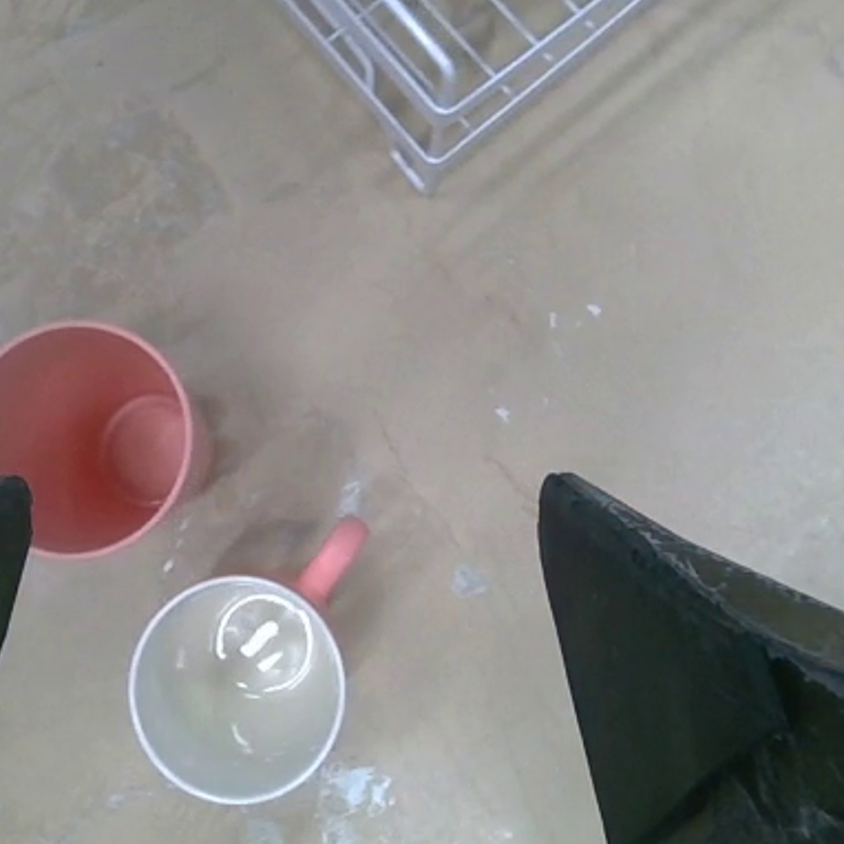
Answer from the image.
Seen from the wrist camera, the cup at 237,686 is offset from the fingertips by 0.036 m to the left.
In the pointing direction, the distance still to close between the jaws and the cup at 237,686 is 0.080 m.
